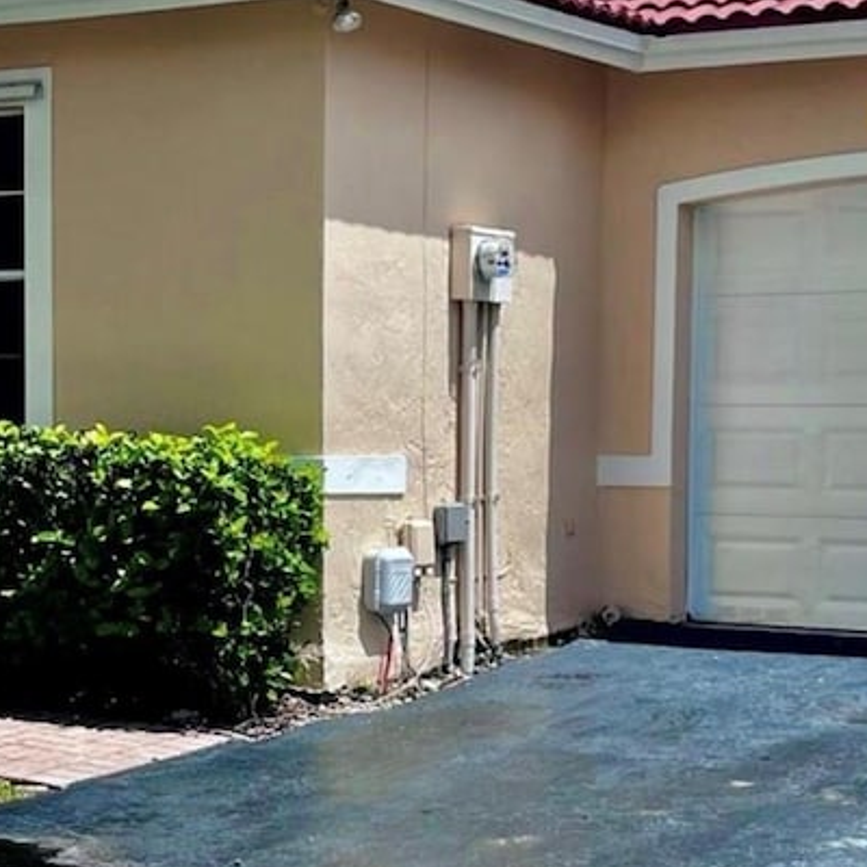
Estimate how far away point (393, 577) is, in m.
8.86
